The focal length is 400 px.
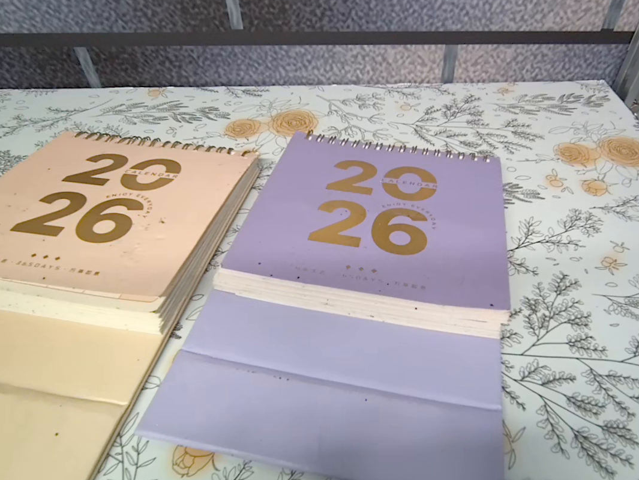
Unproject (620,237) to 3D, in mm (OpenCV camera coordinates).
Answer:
(186, -2, 231)

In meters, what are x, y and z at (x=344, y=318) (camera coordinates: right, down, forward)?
(0.014, 0.038, 0.203)

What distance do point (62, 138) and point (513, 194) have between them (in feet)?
1.06

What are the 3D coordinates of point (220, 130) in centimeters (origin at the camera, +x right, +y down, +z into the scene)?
(-7.7, -8.0, 35.0)

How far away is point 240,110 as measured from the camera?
1.210ft

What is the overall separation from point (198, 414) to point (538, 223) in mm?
220

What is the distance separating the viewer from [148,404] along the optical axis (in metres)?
0.18

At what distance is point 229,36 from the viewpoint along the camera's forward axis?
1.444 ft

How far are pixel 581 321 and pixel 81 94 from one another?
442mm

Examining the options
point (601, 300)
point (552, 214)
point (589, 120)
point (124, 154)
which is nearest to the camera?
point (601, 300)

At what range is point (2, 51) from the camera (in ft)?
1.51

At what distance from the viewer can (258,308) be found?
0.21 metres

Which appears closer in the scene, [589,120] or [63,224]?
[63,224]

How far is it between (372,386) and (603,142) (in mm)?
273

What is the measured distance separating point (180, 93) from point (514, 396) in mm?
364

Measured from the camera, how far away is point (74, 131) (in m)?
0.33

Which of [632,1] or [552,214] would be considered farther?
[632,1]

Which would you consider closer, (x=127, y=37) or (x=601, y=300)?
(x=601, y=300)

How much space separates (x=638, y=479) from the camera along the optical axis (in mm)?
139

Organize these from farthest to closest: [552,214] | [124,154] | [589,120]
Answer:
[589,120], [124,154], [552,214]

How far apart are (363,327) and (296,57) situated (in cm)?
33.2

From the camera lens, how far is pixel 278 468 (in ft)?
0.52

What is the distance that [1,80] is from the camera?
1.565 feet
